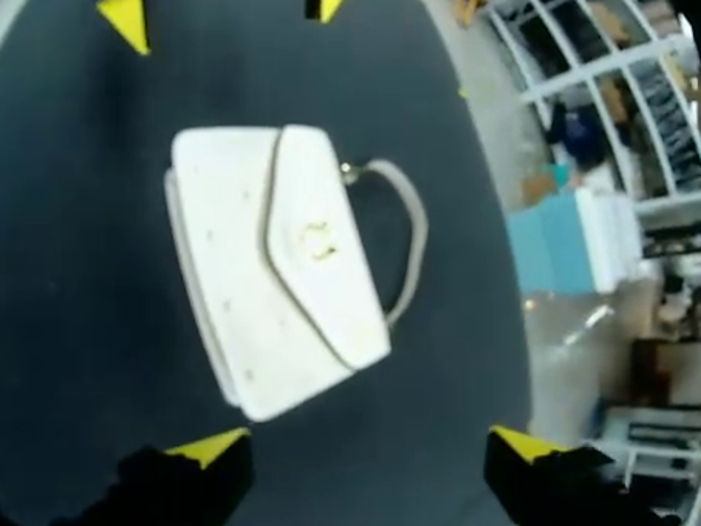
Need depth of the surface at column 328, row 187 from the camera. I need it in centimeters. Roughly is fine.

roughly 25cm

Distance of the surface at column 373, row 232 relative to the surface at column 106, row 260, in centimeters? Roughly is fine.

roughly 25cm

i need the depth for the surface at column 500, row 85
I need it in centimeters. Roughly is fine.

roughly 224cm

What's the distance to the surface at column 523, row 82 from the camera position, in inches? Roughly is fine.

roughly 96in

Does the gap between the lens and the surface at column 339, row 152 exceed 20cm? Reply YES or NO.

YES

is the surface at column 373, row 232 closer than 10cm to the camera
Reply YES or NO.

NO

